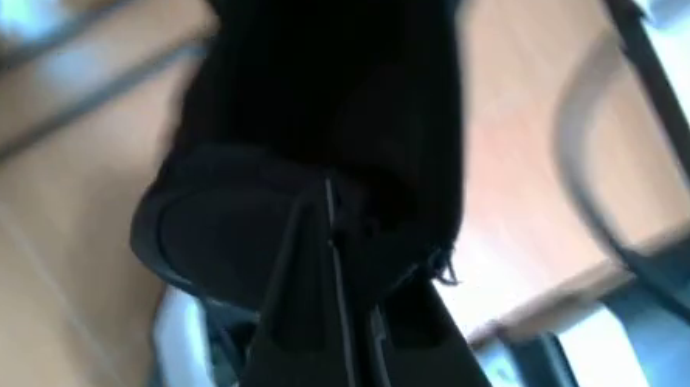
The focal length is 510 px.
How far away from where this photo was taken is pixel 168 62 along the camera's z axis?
116.3 cm

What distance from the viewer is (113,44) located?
44.32 inches

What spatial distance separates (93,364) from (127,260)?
0.25m

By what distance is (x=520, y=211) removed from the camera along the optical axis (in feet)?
4.62

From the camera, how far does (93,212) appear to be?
3.597 ft

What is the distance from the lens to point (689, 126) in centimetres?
149.1

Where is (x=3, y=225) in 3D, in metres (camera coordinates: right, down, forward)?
(-0.741, 0.068, 1.036)

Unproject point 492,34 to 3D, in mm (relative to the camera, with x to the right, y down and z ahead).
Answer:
(389, -422, 1411)

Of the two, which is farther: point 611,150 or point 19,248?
point 611,150

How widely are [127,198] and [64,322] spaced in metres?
0.31

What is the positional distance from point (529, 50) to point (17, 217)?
1350 mm

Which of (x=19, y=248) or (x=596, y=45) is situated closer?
(x=19, y=248)

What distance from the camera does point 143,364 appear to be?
111.1 cm

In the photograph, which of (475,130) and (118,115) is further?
(475,130)

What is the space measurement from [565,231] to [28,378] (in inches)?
54.97

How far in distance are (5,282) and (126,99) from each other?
483 mm

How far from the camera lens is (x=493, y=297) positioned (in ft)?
4.49

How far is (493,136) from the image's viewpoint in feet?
4.57

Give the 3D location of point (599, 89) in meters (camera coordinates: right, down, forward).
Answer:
(0.713, -0.293, 1.508)

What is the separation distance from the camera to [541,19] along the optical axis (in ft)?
4.80

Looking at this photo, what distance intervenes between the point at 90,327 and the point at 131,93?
540 millimetres
